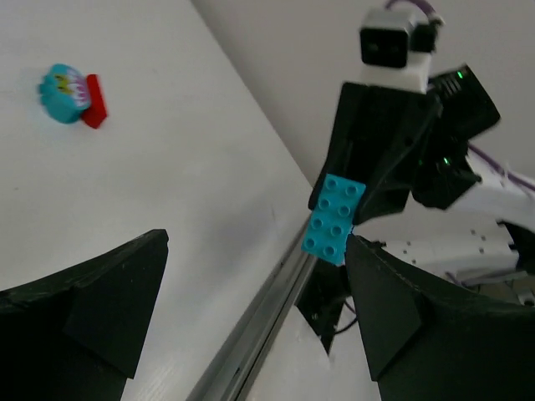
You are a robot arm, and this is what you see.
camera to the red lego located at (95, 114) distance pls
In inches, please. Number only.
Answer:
15.8
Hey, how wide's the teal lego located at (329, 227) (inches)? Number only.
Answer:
1.2
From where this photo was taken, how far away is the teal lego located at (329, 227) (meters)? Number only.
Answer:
0.251
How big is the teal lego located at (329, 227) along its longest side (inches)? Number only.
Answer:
2.5
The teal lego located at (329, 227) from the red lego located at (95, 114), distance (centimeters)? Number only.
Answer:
32.5
